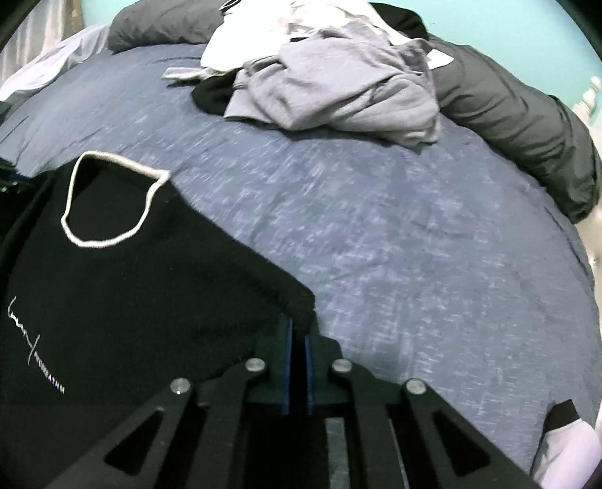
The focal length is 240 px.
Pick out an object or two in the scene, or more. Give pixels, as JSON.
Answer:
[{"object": "pale garment", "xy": [567, 450]}]

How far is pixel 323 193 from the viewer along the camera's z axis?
233 millimetres

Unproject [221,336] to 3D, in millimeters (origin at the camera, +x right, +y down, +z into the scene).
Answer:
(-51, 58, 139)

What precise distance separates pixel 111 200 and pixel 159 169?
0.062 metres

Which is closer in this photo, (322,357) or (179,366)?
(322,357)

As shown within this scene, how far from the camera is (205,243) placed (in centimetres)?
16.8

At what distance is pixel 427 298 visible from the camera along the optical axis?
0.191 metres

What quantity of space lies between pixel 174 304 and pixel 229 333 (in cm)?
4.4

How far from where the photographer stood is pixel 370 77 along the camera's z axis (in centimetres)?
26.2

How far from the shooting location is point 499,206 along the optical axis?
0.976ft

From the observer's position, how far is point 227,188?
21.6cm

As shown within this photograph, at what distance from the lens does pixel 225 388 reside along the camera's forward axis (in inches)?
2.53

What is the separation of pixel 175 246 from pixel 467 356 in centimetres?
27.0

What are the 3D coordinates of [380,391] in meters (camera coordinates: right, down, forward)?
(0.026, 0.048, 0.065)

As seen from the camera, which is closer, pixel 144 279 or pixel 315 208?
pixel 144 279

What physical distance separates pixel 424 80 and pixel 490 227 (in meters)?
0.317

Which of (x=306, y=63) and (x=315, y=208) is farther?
(x=306, y=63)

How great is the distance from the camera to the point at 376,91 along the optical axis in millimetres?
269
